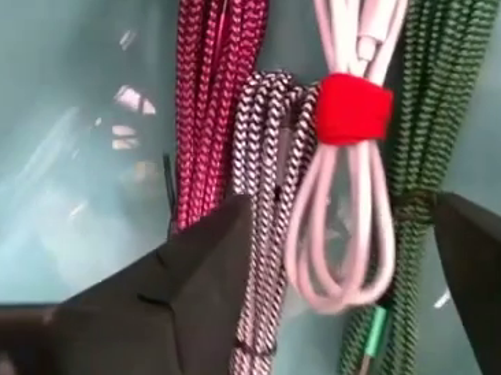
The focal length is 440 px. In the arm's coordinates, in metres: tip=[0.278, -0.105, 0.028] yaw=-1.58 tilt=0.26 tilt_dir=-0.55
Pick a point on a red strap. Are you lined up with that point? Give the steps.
Red strap: pixel (355, 104)
Going straight down, the gripper lands at: (345, 202)
Offset right in the picture ≈ 0.003 m
Offset up in the picture ≈ 0.025 m
Picture right, in the arm's axes = (cos(yaw), sin(yaw)) = (cos(-1.58), sin(-1.58)) = (-0.009, -1.000)
Picture up, in the arm's axes = (-sin(yaw), cos(yaw)) = (1.000, -0.009)
Move = offset right * picture right + offset up * picture up = 0.003 * (-0.009, -1.000) + 0.025 * (1.000, -0.009) = (0.025, -0.003) m
New position = tip + move = (0.278, -0.105) + (0.025, -0.003) = (0.303, -0.108) m
Length of the move = sqrt(0.025^2 + (-0.003)^2) = 0.025 m
Lined up (within 0.02 m)? 0.025 >= 0.02, so no
